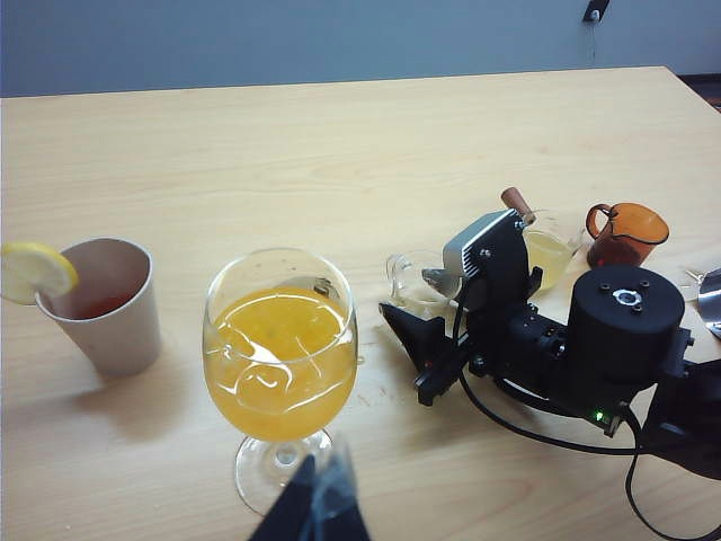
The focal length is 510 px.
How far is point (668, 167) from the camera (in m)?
0.686
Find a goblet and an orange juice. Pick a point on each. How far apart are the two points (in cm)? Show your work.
Goblet: pixel (282, 337), depth ≈ 25.1 cm
Orange juice: pixel (282, 362), depth ≈ 22.9 cm
Gap in the image plane ≈ 0.9 cm
Depth gap = 25.1 − 22.9 = 2.2 cm
Straight-line distance = √(gap in the image plane² + depth gap²) = √(0.9² + 2.2²) = 2.4 cm
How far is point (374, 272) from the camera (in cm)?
50.9
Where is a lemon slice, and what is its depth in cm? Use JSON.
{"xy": [34, 273], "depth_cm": 33.8}
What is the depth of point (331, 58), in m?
1.831
